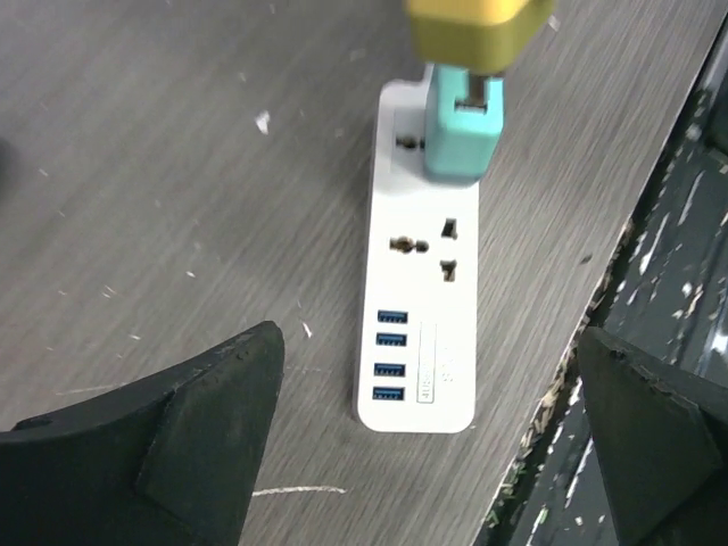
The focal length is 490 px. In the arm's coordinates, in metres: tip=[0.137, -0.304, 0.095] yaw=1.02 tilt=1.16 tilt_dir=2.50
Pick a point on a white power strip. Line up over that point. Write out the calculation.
White power strip: at (419, 319)
Where the gripper would land: (402, 356)
Gap right in the image ~ 0.007 m
Gap up in the image ~ 0.016 m
Image right, in the arm's axes = (cos(yaw), sin(yaw)) = (cos(1.02), sin(1.02)) = (0.523, 0.852)
Image up, in the arm's axes = (-sin(yaw), cos(yaw)) = (-0.852, 0.523)
Move = gap right * image right + gap up * image up = 0.007 * (0.523, 0.852) + 0.016 * (-0.852, 0.523) = (-0.010, 0.014) m
New position = tip + move = (0.137, -0.304) + (-0.010, 0.014) = (0.127, -0.290) m
Distance to move = sqrt((-0.010)**2 + 0.014**2) = 0.017 m
Already lined up (within 0.02 m)? 0.017 < 0.02, so yes
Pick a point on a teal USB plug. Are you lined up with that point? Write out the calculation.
Teal USB plug: at (463, 127)
Where the gripper would land: (402, 356)
Gap right in the image ~ 0.014 m
Gap up in the image ~ 0.079 m
Image right, in the arm's axes = (cos(yaw), sin(yaw)) = (cos(1.02), sin(1.02)) = (0.523, 0.852)
Image up, in the arm's axes = (-sin(yaw), cos(yaw)) = (-0.852, 0.523)
Move = gap right * image right + gap up * image up = 0.014 * (0.523, 0.852) + 0.079 * (-0.852, 0.523) = (-0.060, 0.053) m
New position = tip + move = (0.137, -0.304) + (-0.060, 0.053) = (0.077, -0.251) m
Distance to move = sqrt((-0.060)**2 + 0.053**2) = 0.080 m
Lined up (within 0.02 m)? 0.080 >= 0.02, so no
